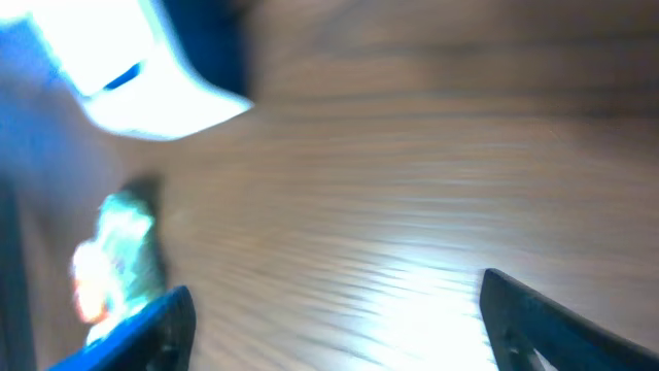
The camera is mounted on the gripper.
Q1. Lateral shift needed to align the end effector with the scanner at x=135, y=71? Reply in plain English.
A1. Maybe 10.5 cm to the left.

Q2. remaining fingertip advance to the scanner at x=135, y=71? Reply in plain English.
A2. Close to 11.8 cm.

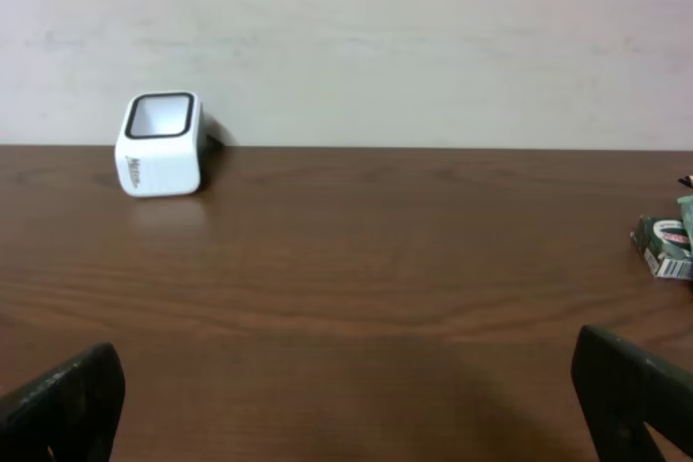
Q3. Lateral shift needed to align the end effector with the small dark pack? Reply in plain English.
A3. Maybe 27.6 cm to the right.

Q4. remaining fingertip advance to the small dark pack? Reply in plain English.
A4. Close to 26.2 cm.

